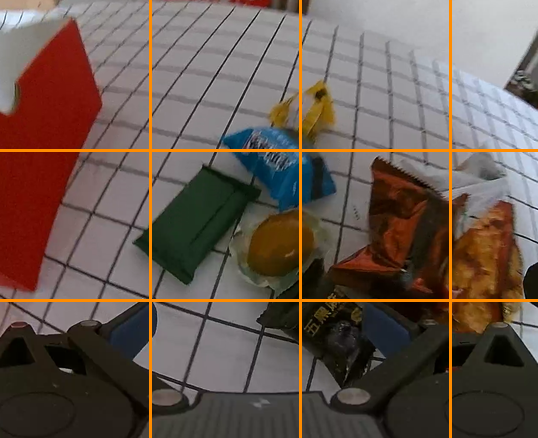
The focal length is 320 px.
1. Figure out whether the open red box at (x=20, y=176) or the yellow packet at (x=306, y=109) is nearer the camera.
open red box
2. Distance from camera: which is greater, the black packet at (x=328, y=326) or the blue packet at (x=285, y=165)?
blue packet
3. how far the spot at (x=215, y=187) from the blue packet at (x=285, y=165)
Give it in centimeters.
5.8
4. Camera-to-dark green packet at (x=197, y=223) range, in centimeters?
21.7
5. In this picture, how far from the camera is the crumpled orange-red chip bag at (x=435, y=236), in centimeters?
17.8
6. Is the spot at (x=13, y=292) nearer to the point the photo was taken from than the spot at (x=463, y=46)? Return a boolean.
True
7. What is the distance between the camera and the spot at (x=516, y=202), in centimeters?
27.2
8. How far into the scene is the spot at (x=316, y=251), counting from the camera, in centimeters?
20.9
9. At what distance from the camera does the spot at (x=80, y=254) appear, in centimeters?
20.7
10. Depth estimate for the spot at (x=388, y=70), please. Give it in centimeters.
35.1
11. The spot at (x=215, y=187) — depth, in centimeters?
23.3
